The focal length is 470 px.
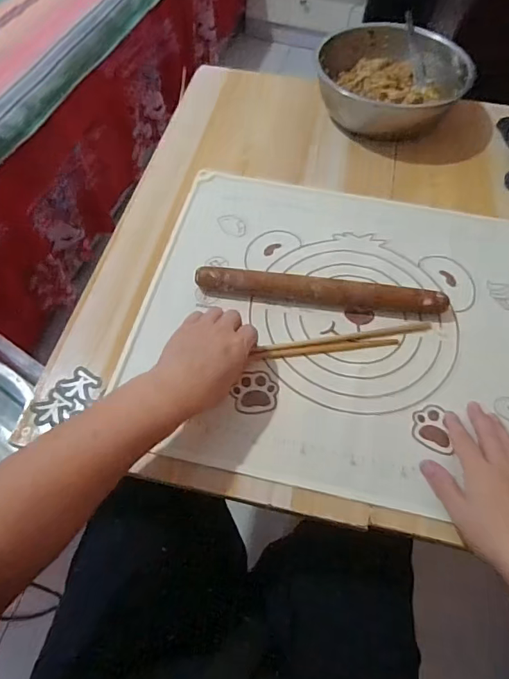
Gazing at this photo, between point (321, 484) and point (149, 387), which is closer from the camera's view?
point (149, 387)

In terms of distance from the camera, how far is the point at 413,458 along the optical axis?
0.464 m

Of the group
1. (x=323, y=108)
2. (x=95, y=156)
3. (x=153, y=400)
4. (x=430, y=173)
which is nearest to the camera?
(x=153, y=400)

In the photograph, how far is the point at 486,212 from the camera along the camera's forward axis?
64.4 cm

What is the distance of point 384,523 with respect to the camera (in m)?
0.436

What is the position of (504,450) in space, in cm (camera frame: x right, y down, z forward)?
(22.7, 10.0, 44.2)

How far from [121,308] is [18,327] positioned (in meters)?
0.544

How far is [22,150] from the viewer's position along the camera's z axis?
0.876 meters

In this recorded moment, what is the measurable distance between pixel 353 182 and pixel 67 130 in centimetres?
65.5

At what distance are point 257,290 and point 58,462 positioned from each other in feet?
0.964

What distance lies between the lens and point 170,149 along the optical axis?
0.685m

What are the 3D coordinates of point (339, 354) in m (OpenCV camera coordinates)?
(0.092, 0.017, 0.522)

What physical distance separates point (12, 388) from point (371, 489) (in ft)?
1.492

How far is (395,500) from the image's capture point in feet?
1.458

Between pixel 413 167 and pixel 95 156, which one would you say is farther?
pixel 95 156

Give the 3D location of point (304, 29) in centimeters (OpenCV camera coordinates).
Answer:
(18.6, -115.5, 174.1)

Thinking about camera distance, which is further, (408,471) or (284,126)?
(284,126)

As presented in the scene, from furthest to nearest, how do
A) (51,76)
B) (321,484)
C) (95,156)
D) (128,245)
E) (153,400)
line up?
(95,156), (51,76), (128,245), (321,484), (153,400)

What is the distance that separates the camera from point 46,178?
95.6 cm

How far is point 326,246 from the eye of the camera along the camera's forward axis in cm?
60.1

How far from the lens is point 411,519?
1.432ft

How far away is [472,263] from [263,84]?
0.459 meters

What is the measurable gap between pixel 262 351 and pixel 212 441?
0.371ft
